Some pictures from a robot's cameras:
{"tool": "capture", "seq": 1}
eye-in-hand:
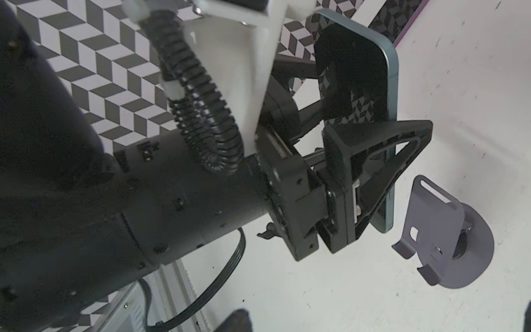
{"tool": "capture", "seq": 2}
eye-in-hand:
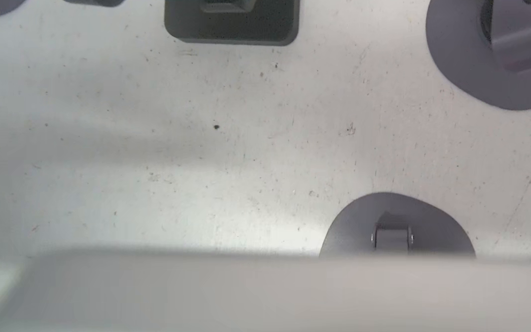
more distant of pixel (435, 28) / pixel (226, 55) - Pixel (226, 55).
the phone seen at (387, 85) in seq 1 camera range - 5.9 inches.
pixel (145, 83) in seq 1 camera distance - 22.5 inches.
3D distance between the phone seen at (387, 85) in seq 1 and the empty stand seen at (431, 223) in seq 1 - 6.9 inches.
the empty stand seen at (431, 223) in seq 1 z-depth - 10.8 inches.
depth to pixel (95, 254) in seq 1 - 6.2 inches.
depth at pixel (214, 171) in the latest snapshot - 8.0 inches.
